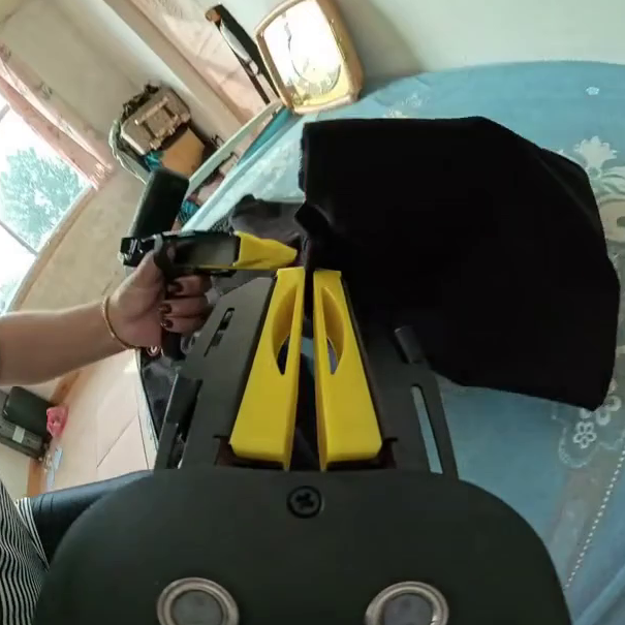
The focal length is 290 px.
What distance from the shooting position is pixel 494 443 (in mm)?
202

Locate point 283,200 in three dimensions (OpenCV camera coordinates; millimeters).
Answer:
(-64, -245, 606)

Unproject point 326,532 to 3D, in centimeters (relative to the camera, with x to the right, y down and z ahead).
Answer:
(0.3, 4.0, 4.4)

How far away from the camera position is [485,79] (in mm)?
440

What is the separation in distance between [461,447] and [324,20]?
1008mm

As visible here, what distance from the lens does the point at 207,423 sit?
0.07 meters

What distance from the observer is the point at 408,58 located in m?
0.60

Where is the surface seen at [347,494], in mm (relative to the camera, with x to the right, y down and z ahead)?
(7, 35, 50)

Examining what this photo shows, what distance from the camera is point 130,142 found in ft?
6.17

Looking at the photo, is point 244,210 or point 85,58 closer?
point 244,210

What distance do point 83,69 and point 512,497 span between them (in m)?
4.08

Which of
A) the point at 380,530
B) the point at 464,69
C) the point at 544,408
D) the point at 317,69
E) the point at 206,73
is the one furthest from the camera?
the point at 206,73

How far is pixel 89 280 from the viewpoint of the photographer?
2801 mm

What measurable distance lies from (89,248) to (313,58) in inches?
127.75

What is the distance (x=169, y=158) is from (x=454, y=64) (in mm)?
2472

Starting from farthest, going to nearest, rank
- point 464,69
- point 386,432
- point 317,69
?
1. point 317,69
2. point 464,69
3. point 386,432

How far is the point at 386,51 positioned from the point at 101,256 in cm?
347.2

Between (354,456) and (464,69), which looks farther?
(464,69)

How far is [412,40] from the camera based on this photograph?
0.54 meters

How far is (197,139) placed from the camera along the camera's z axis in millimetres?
2274

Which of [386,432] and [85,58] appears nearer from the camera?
[386,432]

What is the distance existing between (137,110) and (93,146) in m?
1.06

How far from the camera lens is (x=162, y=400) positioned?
1.530ft
